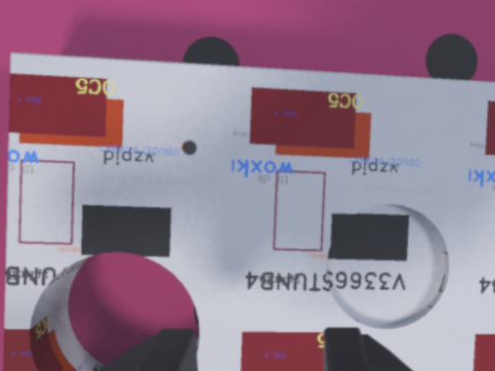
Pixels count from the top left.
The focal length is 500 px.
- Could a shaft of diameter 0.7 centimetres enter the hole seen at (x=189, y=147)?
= No.
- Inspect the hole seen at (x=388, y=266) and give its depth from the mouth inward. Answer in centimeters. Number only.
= 0.3
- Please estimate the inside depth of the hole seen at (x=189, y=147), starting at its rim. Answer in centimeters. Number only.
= 0.6
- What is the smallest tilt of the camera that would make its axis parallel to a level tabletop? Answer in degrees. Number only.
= 88
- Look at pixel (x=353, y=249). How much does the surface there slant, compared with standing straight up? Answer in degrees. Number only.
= 90
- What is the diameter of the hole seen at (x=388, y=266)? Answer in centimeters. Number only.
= 3.5
